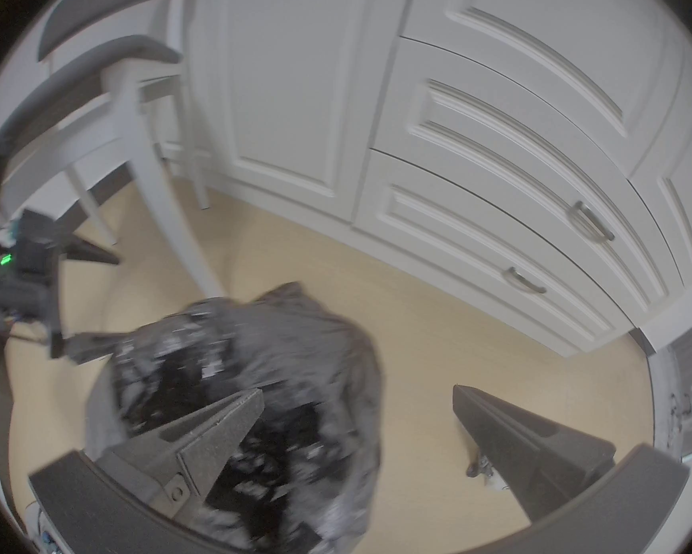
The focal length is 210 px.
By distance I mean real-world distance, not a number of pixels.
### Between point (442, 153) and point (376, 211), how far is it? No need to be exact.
I'd say 7 inches.

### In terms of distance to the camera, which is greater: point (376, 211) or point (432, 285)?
Point (432, 285) is the more distant one.

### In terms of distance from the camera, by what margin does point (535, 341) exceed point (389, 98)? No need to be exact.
Approximately 8 inches.

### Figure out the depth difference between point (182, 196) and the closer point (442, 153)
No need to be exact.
The gap is 12 inches.

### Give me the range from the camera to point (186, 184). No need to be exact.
24 inches or so.

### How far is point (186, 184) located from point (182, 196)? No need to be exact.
Close to 3 inches.

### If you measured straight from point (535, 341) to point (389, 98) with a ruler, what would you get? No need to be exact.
It's about 28 inches.

